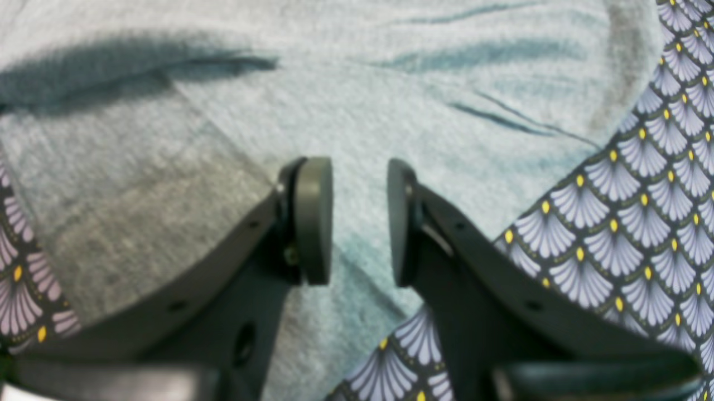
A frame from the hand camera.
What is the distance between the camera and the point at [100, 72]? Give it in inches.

5.3 in.

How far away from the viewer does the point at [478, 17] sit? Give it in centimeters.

16.9 cm.

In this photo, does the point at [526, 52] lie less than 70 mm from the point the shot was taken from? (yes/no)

No.

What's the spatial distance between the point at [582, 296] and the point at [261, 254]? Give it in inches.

6.0 in.

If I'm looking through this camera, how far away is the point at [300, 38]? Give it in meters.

0.152 m.

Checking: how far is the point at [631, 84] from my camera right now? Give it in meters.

0.175 m.

